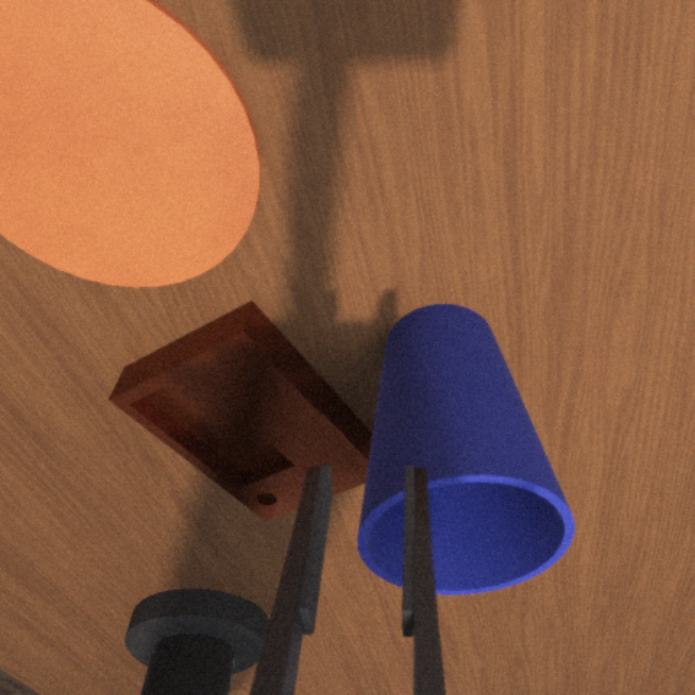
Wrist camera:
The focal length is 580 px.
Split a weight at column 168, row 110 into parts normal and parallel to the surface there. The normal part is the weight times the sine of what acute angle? about 90 degrees
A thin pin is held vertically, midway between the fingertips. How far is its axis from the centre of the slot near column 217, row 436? about 10.4 centimetres
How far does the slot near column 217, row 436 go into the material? about 0.9 centimetres
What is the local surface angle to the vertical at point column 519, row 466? about 6 degrees
